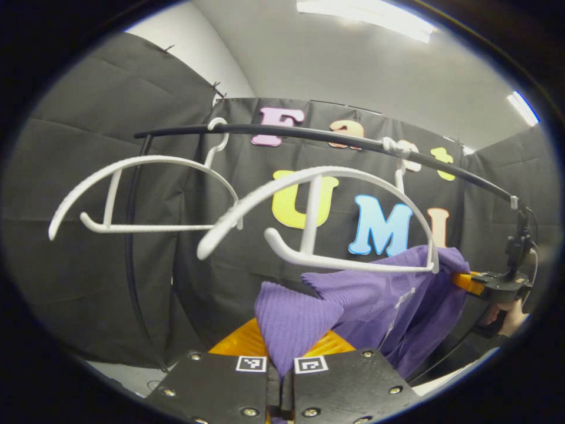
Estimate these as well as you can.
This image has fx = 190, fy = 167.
point column 293, row 141 / the black rail seen at column 312, row 136 distance: 0.85 m
point column 144, row 198 depth estimate: 0.70 m
point column 144, row 198 to point column 173, row 265 straight line: 0.40 m
